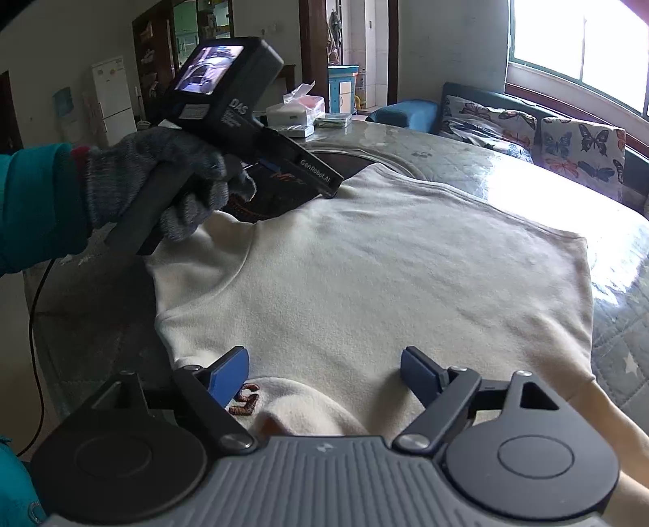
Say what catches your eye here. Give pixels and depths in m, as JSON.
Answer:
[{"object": "cream sweatshirt", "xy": [385, 276], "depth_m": 0.219}]

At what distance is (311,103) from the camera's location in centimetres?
55.0

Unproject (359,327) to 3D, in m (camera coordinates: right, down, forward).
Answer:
(0.021, 0.028, 0.184)

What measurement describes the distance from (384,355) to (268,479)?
127 millimetres

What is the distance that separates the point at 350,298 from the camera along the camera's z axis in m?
0.202

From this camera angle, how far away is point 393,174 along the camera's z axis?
36.3cm

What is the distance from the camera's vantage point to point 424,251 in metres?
0.240

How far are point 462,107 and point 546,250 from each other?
176.5 centimetres

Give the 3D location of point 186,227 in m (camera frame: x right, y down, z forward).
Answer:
(-0.112, -0.044, 0.220)

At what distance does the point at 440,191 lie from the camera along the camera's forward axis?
1.066 feet

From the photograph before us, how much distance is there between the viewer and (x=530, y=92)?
1498 mm

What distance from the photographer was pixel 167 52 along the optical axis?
2731 mm

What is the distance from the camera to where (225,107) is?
0.552ft

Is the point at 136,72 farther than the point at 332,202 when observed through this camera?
Yes

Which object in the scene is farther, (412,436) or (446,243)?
(446,243)

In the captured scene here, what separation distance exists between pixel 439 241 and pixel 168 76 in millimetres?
4490

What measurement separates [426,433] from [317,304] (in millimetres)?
142

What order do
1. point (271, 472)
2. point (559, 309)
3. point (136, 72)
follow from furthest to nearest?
1. point (136, 72)
2. point (559, 309)
3. point (271, 472)
